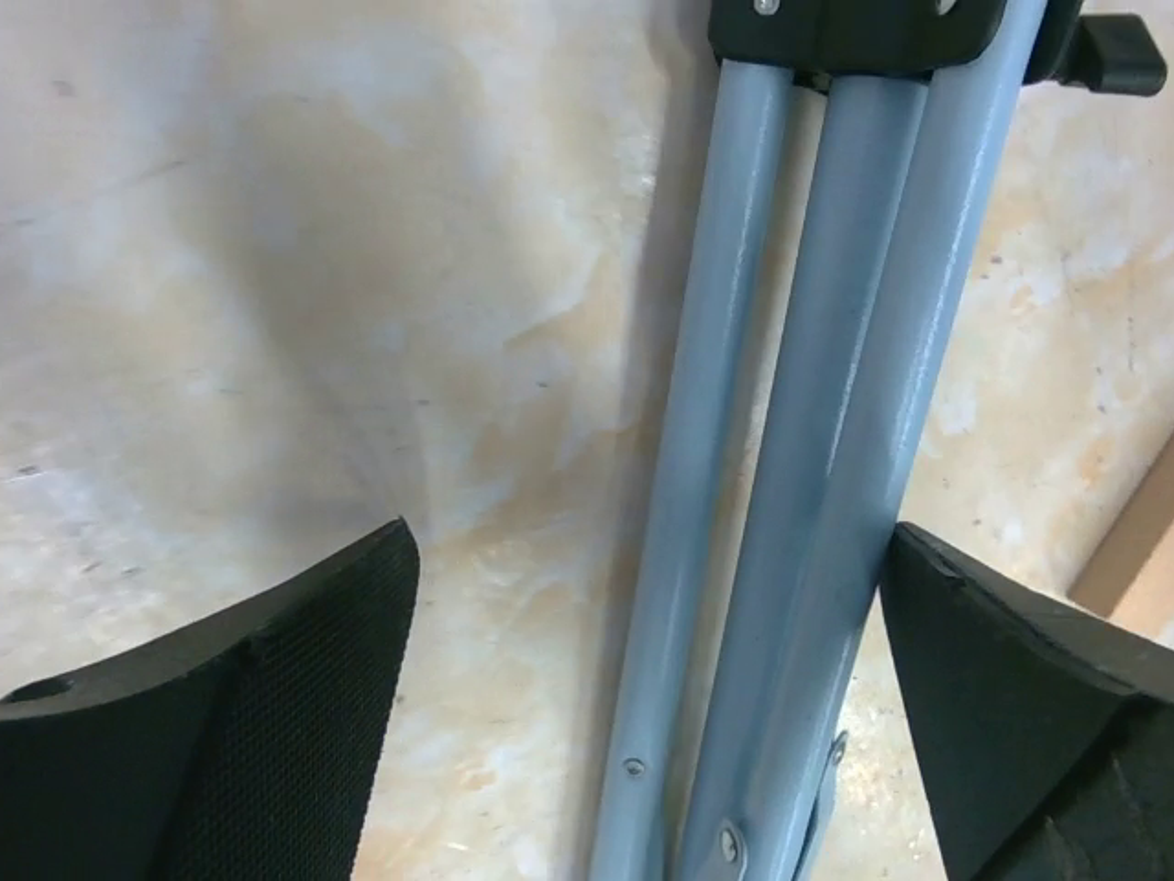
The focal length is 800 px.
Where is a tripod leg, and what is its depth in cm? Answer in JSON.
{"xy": [756, 87], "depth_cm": 13.4}
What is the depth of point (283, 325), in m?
0.138
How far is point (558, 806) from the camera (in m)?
0.189
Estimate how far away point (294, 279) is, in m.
0.137
